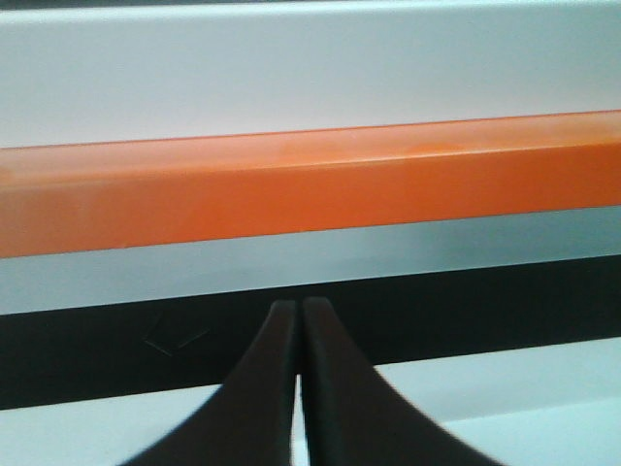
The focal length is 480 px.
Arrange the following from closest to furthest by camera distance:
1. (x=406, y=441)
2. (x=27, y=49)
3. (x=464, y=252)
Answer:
(x=406, y=441)
(x=27, y=49)
(x=464, y=252)

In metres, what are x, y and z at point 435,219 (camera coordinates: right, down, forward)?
(0.043, 0.003, 0.154)

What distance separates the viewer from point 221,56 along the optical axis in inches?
5.58

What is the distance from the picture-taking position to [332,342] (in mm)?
94

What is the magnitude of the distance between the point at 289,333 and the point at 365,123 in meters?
0.085

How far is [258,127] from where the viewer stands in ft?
0.508

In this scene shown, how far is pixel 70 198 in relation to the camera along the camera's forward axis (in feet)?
0.439

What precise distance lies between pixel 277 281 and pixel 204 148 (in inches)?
2.53

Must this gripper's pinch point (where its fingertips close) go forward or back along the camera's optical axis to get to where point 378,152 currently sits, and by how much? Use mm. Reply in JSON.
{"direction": "forward", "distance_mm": 24}

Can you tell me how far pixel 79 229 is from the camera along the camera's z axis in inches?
5.44

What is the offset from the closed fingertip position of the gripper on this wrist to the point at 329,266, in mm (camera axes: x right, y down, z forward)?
(11, -9, 65)

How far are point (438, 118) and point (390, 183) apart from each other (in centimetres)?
3.4

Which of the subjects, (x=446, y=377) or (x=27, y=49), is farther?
(x=446, y=377)

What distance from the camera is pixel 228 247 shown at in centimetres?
17.3

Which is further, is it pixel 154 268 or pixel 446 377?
pixel 446 377

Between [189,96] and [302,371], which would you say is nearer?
[302,371]

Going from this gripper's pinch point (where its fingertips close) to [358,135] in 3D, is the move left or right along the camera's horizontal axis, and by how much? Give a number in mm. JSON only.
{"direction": "right", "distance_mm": 18}

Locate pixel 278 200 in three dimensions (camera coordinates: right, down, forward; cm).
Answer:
(-0.7, -0.3, 14.3)

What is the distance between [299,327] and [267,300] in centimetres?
19.1

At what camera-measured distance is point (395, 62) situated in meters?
0.149

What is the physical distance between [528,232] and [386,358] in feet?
0.327

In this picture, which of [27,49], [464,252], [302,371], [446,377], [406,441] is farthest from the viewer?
[446,377]

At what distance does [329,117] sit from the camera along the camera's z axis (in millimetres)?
156

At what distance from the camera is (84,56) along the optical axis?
0.137 m

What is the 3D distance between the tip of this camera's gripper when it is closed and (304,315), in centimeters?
1.7

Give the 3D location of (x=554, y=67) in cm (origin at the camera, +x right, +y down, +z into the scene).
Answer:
(8.2, -4.7, 15.7)

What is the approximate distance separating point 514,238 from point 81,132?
0.161 meters
